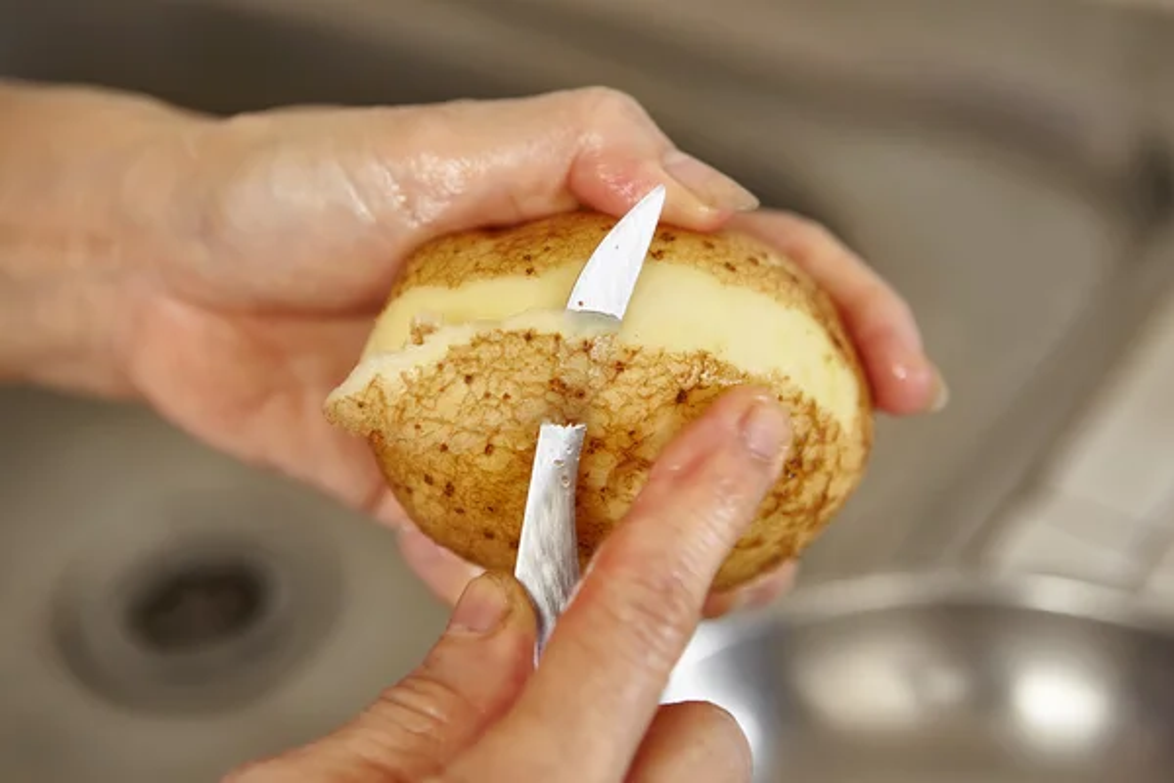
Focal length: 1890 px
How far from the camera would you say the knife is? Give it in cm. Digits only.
33.5
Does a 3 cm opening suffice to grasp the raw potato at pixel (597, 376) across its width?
nope
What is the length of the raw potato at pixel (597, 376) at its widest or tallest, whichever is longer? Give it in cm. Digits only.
9.6
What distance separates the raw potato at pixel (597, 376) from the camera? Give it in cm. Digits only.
34.2
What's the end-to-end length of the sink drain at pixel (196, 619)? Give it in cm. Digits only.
8.2
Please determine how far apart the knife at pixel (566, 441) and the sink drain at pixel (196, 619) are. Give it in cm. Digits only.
23.8
